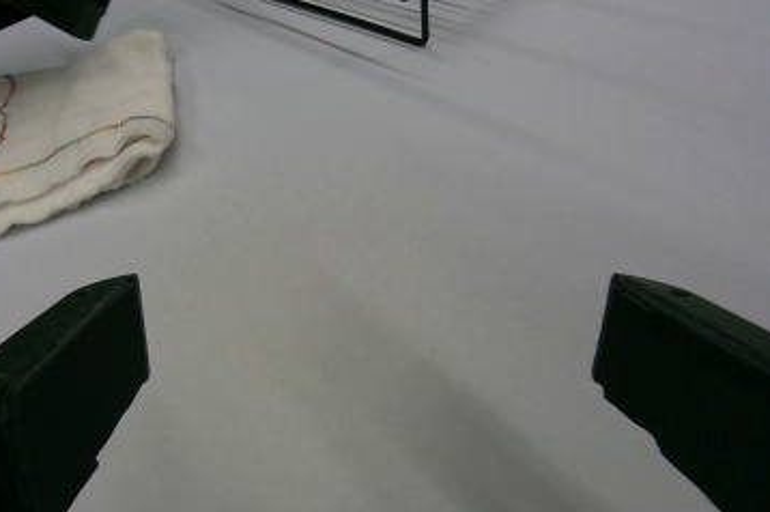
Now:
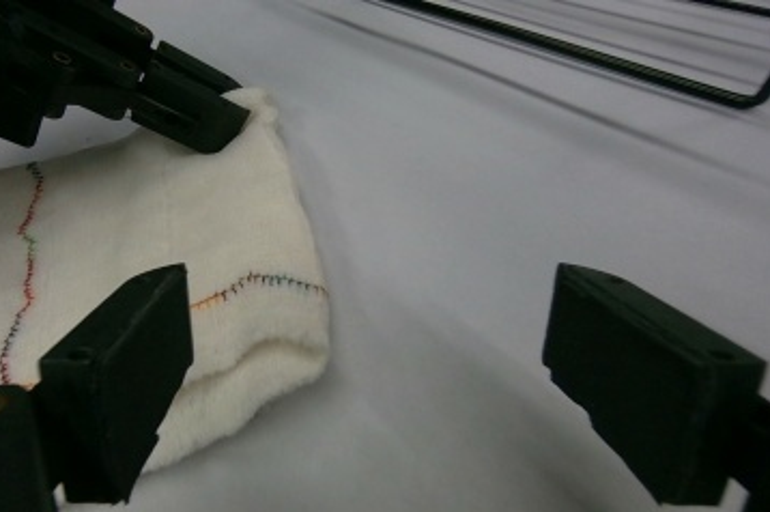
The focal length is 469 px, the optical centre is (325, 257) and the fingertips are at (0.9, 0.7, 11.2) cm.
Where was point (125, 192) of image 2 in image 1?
[66, 86]
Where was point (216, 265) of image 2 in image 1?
[114, 114]
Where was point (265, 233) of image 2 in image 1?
[145, 99]
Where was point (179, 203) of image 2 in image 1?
[98, 89]
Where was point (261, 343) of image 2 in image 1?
[131, 141]
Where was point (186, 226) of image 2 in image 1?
[100, 99]
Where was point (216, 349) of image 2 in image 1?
[106, 145]
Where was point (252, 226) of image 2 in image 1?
[138, 96]
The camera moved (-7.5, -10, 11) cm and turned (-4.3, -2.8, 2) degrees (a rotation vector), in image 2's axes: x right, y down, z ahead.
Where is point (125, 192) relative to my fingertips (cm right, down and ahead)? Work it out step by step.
In image 1: (66, 86)
Lens distortion: small
Corrected for the turn = (66, 86) rotated by (4.3, 2.8, -2) degrees = (82, 59)
Shift in y = 59 - 192 = -133 px
Pixels from centre = 59 - 257 = -198 px
Depth = (focal length * move down - pixels from centre * move ahead) / shift = (469 * (-10) - (-198) * 11) / (-133) = (-4690 - (-2178)) / (-133) = -2512 / (-133) = 18.9 cm
Right of the camera = (x - centre x) * depth / focal length = (125 - 325) * 18.9 / 469 = -8.1 cm
Down from the camera = (y - centre y) * depth / focal length = (192 - 257) * 18.9 / 469 = -2.6 cm
Offset = (right, down, depth) - fingertips = (-8.1, -2.6, 18.9) - (0.9, 0.7, 11.2) = (-9.0, -3.3, 7.7) cm
Between the fingers? no
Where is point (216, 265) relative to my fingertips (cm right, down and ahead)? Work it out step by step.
In image 1: (114, 114)
Lens distortion: small
Corrected for the turn = (114, 114) rotated by (4.3, 2.8, -2) degrees = (131, 85)
Shift in y = 85 - 265 = -180 px
Pixels from centre = 85 - 257 = -172 px
Depth = (focal length * move down - pixels from centre * move ahead) / shift = (469 * (-10) - (-172) * 11) / (-180) = (-4690 - (-1892)) / (-180) = -2798 / (-180) = 15.5 cm
Right of the camera = (x - centre x) * depth / focal length = (216 - 325) * 15.5 / 469 = -3.6 cm
Down from the camera = (y - centre y) * depth / focal length = (265 - 257) * 15.5 / 469 = 0.3 cm
Offset = (right, down, depth) - fingertips = (-3.6, 0.3, 15.5) - (0.9, 0.7, 11.2) = (-4.5, -0.4, 4.3) cm
Between the fingers? no
